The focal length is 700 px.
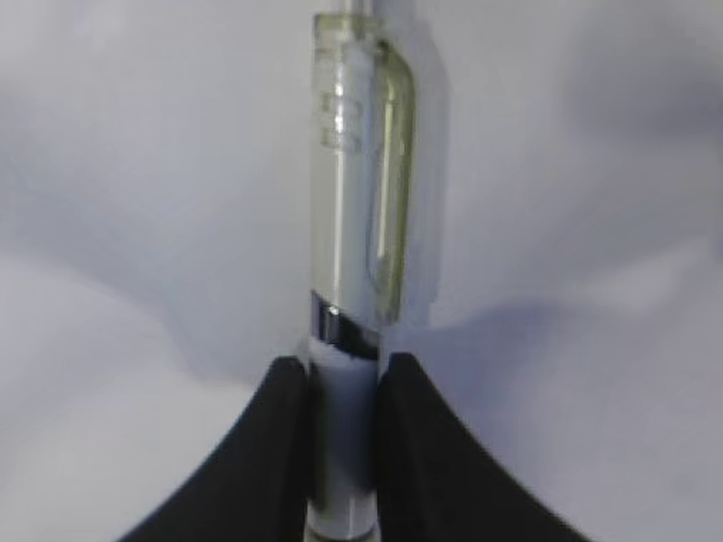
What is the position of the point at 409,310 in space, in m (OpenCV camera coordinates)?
(0.009, 0.007, 0.126)

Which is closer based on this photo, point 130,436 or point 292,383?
point 292,383

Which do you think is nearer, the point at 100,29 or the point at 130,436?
the point at 100,29

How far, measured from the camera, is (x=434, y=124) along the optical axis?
4.55 inches

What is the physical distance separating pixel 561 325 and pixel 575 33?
0.165ft

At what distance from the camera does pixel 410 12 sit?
110 millimetres

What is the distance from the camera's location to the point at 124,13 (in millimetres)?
109

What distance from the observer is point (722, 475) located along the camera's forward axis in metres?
0.136

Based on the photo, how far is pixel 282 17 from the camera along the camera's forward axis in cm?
10.9

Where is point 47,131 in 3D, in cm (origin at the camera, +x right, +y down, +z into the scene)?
(-5.2, -2.3, 11.4)

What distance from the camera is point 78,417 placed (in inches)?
5.13

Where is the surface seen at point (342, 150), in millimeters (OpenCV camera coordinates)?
(-3, -18, 103)

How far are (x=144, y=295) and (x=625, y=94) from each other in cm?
8.9

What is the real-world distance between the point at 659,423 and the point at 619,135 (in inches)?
2.13

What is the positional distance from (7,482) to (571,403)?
10.7 cm

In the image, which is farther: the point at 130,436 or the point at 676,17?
the point at 130,436

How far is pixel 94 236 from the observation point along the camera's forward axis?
120 millimetres

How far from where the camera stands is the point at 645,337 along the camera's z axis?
0.420ft

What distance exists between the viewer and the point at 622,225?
122mm

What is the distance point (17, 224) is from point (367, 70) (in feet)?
0.217

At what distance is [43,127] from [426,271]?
69mm
